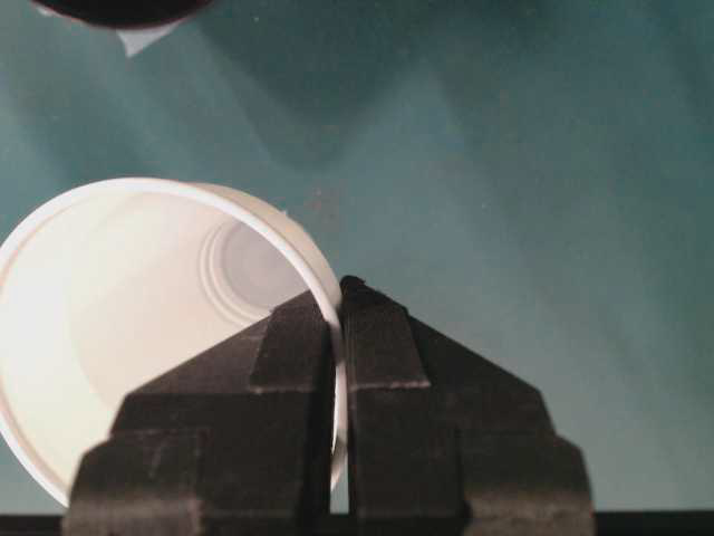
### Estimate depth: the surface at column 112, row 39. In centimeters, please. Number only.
25.3

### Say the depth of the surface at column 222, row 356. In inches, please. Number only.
4.1

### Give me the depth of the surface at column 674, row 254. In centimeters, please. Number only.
25.4

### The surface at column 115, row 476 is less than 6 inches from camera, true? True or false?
True

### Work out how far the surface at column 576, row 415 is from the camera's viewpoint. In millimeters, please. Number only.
280

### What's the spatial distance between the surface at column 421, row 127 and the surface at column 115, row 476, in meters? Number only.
0.194

